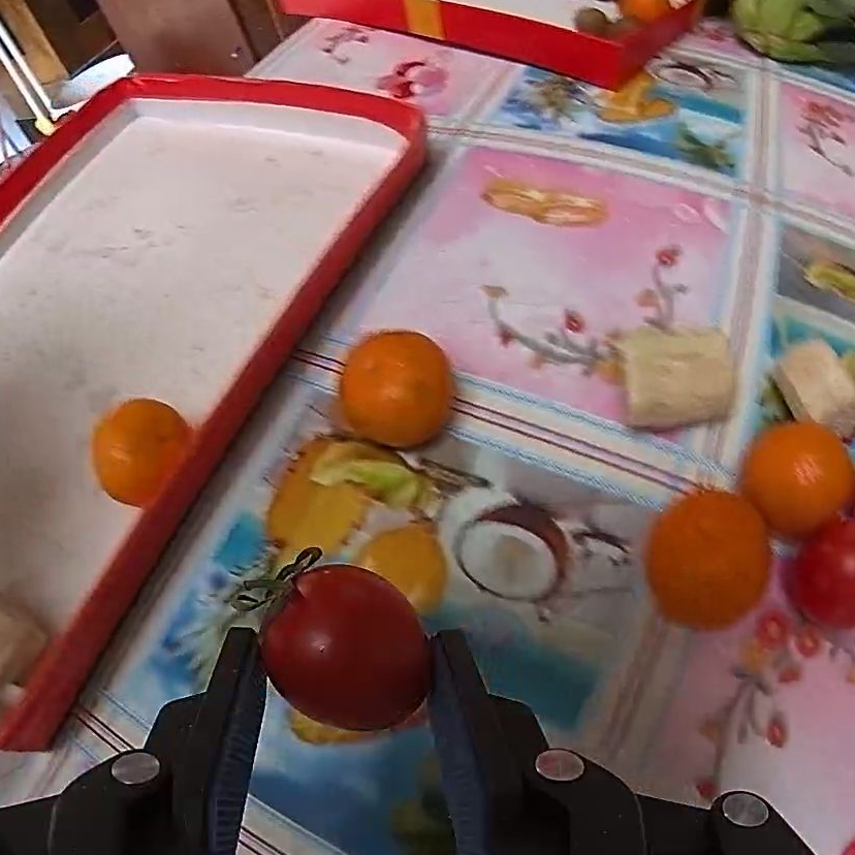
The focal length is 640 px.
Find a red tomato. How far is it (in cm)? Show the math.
Pixel: (348, 646)
Edge pixels: (283, 604), (422, 702)
Span in the image = √((422 − 283)² + (702 − 604)²) = 170 px
True span ≈ 3.0 cm
Distance from the camera = focal length × true span ÷ span in the image = 640 × 3.0 ÷ 170 = 11.3 cm
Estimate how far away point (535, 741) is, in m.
0.09
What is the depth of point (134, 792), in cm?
7.3
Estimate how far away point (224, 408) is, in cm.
19.5
